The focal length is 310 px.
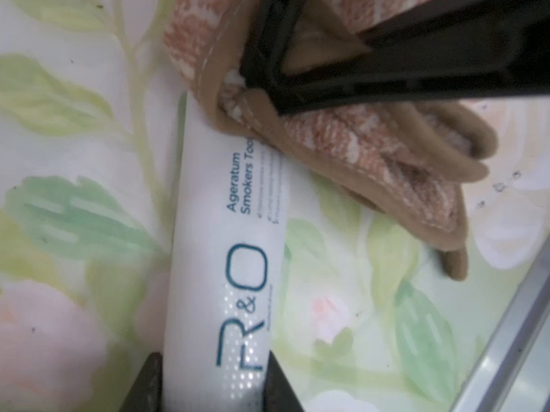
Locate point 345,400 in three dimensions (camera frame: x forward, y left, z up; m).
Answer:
(0.117, -0.024, -0.065)

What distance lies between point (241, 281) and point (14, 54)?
0.306ft

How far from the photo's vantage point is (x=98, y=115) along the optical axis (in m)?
0.087

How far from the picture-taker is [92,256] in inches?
3.25

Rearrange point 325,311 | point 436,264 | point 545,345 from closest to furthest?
point 325,311
point 436,264
point 545,345

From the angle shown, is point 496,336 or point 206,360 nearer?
point 206,360

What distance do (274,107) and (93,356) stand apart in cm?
8.6

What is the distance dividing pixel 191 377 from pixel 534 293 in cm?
16.7

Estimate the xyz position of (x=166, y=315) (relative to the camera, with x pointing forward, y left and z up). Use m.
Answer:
(0.086, 0.032, -0.030)

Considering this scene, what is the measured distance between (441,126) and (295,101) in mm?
46

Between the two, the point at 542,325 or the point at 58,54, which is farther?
the point at 542,325

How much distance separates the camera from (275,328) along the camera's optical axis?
0.108m

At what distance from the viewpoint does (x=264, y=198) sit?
0.096 m

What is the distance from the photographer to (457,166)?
0.351ft

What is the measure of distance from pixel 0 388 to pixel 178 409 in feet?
0.158

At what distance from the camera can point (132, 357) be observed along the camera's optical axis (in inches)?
3.34

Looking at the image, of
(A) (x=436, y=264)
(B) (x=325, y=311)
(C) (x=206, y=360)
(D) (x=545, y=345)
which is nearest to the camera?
(C) (x=206, y=360)

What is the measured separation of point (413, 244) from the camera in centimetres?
14.1

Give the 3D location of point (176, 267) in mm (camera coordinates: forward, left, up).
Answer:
(87, 30, -17)

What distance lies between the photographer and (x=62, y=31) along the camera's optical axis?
0.086 meters

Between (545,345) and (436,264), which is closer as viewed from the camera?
(436,264)

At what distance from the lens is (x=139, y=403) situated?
7.0cm

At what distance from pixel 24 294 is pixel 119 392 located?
0.038 metres
